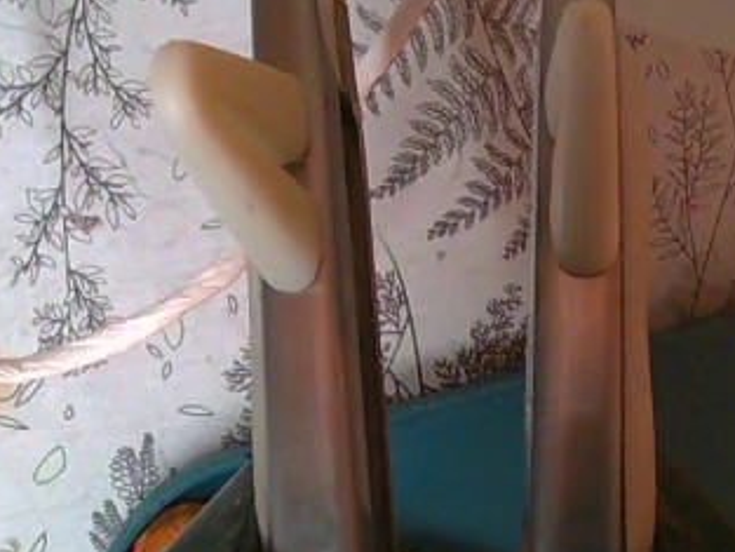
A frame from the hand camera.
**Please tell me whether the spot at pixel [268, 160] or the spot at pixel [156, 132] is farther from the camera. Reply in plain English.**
Of the pair the spot at pixel [268, 160] and the spot at pixel [156, 132], the one farther out is the spot at pixel [156, 132].

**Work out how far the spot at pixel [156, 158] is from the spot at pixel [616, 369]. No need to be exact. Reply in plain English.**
From the spot at pixel [156, 158] to the spot at pixel [616, 369] it is 142 millimetres.

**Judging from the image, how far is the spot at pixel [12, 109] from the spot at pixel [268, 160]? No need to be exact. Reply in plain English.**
From the spot at pixel [12, 109] to the spot at pixel [268, 160] it is 133 millimetres.

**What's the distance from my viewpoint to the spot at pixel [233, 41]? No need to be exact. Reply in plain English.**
From where the picture was taken, the spot at pixel [233, 41] is about 199 millimetres away.

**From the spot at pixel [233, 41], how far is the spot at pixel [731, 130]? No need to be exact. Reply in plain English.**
The Euclidean distance from the spot at pixel [233, 41] to the spot at pixel [731, 130] measures 136 millimetres.

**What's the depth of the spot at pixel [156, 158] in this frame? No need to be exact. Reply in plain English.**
Along the camera's viewing axis, the spot at pixel [156, 158] is 199 millimetres out.

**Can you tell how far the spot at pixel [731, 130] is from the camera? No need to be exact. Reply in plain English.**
Seen from the camera, the spot at pixel [731, 130] lies at a depth of 241 millimetres.

